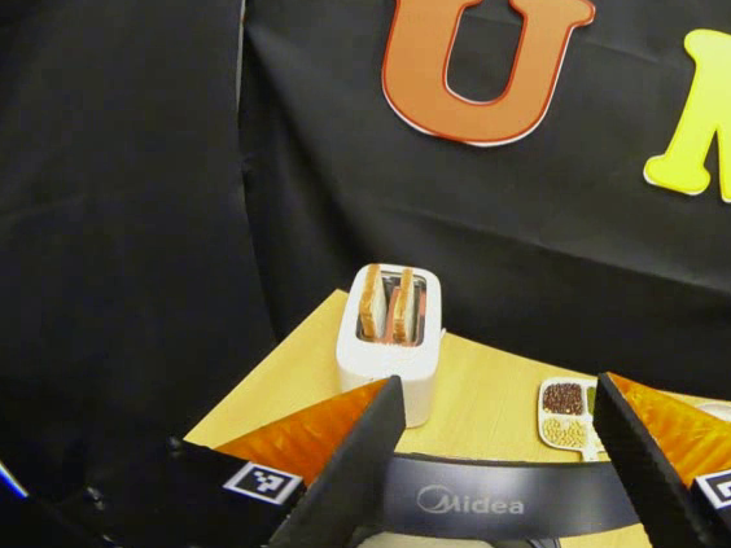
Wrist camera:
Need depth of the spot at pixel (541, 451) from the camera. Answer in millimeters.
486
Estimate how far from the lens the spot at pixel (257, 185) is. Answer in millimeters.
822
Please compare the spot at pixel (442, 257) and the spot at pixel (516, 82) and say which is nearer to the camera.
spot at pixel (516, 82)
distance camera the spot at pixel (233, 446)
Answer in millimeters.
110
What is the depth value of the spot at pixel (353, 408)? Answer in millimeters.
137
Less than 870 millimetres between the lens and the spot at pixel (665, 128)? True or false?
True
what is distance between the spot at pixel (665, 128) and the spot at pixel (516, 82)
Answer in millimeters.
238
